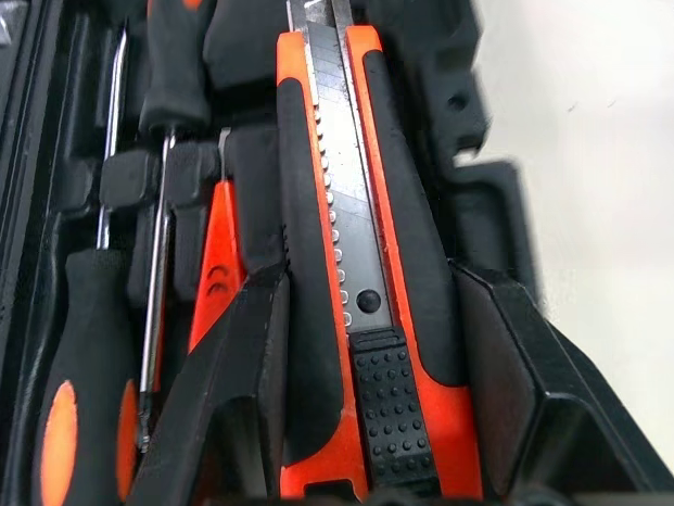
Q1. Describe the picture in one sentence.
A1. An orange and black utility knife sits between black gripper fingers above a black case holding screwdrivers, with a pale surface to the right.

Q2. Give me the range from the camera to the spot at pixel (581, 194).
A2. The camera is 0.116 m from the spot at pixel (581, 194).

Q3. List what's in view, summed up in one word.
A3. Tools

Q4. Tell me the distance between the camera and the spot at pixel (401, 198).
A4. Roughly 0.103 m.

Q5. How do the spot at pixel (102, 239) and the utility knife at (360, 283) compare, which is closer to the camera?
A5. The utility knife at (360, 283) is the nearer one.

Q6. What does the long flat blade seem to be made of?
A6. Grey metal

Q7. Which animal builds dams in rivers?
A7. Beavers build dams in rivers.

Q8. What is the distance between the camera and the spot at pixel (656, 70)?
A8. That's 0.122 m.

